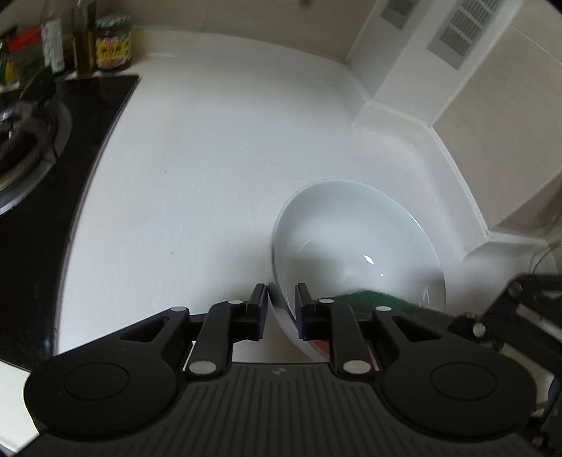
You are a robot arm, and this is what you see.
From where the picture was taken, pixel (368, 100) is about 321 mm away.
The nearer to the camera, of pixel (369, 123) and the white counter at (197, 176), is the white counter at (197, 176).
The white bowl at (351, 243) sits 204 mm from the camera.
